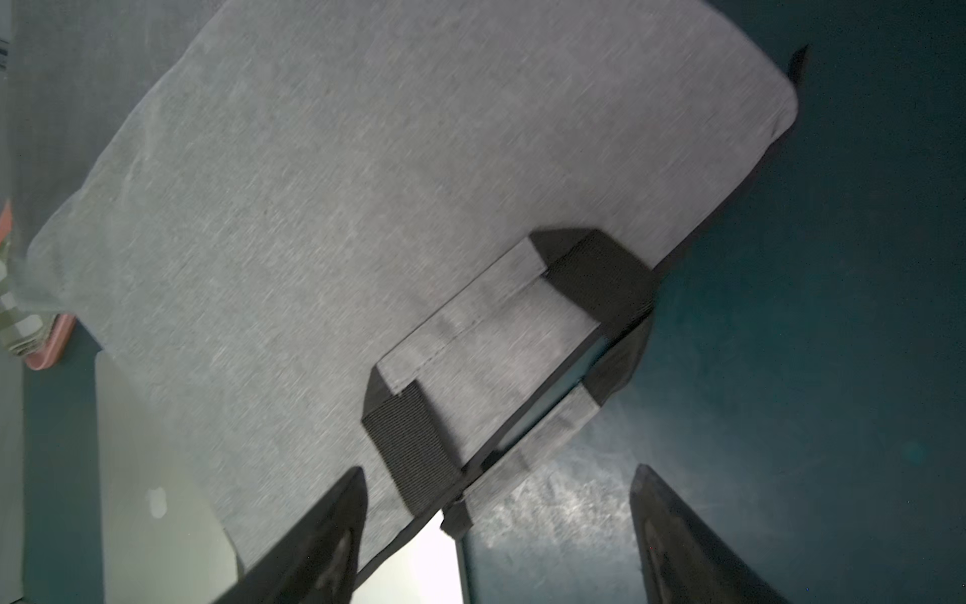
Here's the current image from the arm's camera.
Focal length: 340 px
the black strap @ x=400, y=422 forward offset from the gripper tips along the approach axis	7.3 cm.
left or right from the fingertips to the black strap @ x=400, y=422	Left.
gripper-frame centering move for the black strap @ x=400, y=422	4.8 cm to the left; 5.1 cm down.
